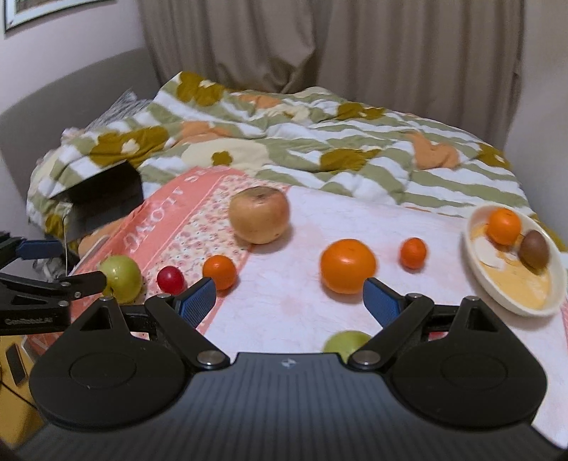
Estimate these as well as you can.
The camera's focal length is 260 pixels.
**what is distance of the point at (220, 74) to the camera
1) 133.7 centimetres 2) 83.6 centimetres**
1

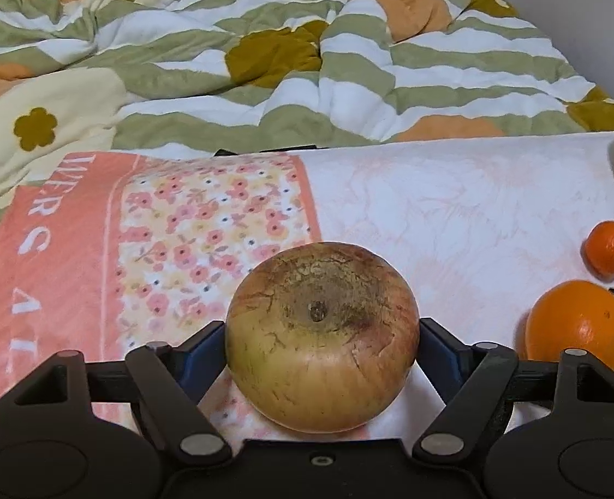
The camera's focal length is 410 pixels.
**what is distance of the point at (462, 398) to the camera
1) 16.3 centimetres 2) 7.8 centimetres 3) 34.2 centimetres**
2

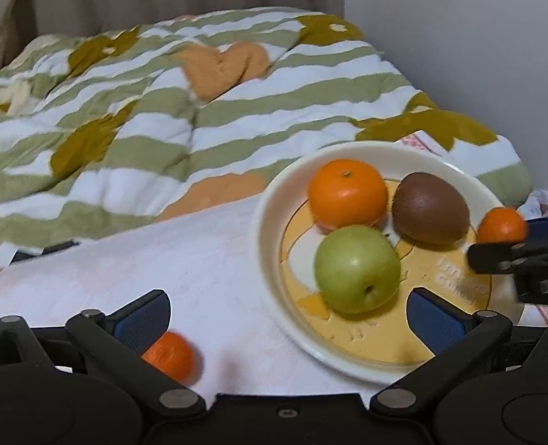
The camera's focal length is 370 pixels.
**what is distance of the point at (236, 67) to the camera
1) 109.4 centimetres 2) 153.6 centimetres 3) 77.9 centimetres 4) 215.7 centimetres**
3

